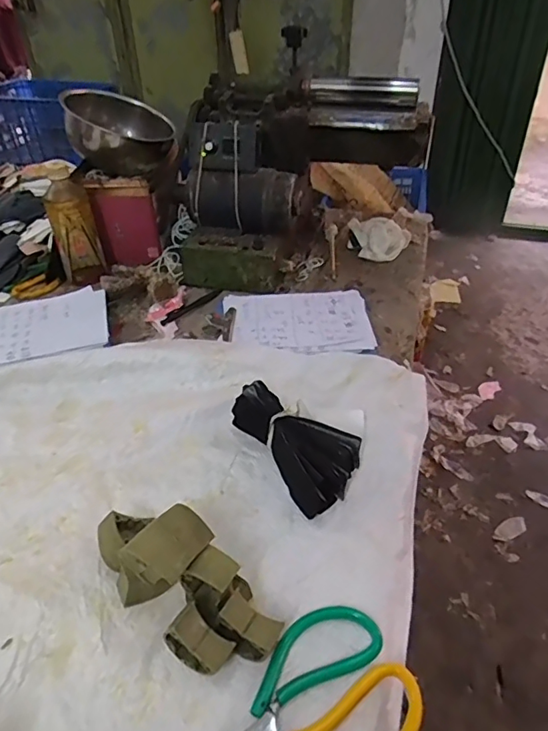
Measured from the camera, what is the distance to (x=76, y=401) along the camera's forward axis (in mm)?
602

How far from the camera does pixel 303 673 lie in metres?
0.379

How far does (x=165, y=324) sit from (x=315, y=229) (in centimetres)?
35.2

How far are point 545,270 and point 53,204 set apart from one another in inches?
78.96

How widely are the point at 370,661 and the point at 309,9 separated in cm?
235.0

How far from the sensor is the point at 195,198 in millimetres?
744

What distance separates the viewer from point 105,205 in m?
0.799

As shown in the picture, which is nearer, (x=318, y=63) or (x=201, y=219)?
(x=201, y=219)

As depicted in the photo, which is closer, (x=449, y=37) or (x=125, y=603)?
(x=125, y=603)

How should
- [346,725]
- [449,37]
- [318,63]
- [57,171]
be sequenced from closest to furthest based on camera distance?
1. [346,725]
2. [57,171]
3. [449,37]
4. [318,63]

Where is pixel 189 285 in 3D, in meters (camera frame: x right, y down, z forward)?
(-0.134, -0.128, 0.802)

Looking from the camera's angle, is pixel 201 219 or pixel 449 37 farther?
pixel 449 37

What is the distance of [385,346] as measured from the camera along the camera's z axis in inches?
26.67

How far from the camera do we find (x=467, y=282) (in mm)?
2066

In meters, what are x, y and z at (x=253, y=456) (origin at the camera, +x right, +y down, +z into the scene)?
(-0.022, 0.097, 0.536)

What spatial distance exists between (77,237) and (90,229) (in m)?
0.023

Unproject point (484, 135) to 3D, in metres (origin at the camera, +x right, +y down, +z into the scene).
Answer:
(0.831, -0.907, 1.991)

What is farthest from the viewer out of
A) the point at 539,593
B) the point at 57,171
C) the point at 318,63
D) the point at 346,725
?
the point at 318,63

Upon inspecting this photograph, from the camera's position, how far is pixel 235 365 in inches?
24.34

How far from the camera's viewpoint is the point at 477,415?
4.955ft

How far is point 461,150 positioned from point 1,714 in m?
2.258

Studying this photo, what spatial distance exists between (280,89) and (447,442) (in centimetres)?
105.1

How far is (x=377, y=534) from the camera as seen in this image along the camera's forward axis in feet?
1.527
